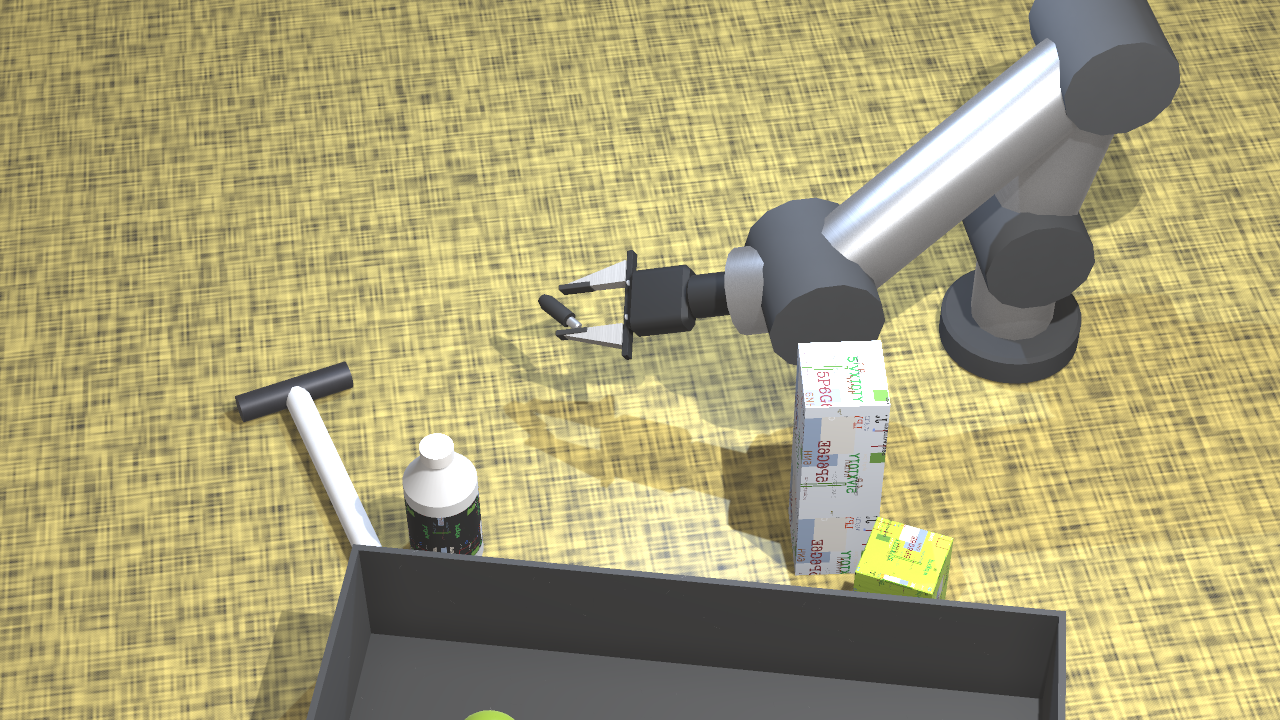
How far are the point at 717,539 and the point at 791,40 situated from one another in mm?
721

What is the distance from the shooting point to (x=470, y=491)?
209.9 cm

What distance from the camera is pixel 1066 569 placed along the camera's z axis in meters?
2.16

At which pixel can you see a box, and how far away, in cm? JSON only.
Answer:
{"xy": [837, 453], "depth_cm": 203.7}

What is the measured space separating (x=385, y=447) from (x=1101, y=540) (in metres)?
0.67

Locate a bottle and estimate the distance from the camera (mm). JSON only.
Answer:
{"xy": [442, 500], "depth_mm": 2087}

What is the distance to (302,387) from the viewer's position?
2.29m

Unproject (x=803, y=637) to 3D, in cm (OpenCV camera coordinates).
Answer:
(13.9, 23.6, 203.9)

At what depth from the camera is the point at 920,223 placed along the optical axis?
2.09m

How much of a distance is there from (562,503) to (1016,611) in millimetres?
458

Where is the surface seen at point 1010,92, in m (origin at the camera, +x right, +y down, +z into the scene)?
(0.322, -0.233, 2.084)

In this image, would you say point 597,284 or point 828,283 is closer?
point 828,283

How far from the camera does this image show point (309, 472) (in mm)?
2247

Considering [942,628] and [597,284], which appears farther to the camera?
[597,284]

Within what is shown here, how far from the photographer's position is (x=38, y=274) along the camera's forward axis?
95.71 inches

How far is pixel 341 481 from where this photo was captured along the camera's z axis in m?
2.21

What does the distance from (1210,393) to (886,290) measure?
1.094 ft

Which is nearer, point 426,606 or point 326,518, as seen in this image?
point 426,606

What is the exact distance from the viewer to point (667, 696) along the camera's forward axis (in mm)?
2065
